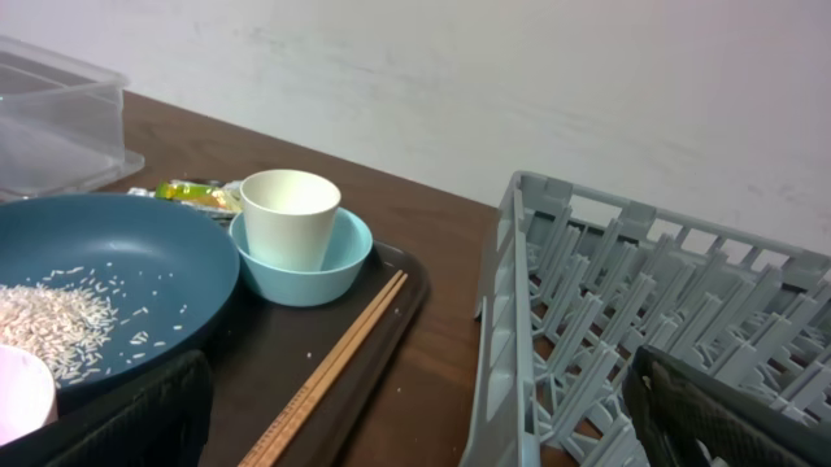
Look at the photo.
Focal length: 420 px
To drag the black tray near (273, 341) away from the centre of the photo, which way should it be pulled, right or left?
left
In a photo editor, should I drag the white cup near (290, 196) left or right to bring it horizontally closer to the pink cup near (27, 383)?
left
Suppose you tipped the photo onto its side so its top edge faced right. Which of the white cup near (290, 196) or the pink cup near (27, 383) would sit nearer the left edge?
the pink cup
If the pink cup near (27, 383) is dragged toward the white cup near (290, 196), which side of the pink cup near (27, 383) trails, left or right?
left
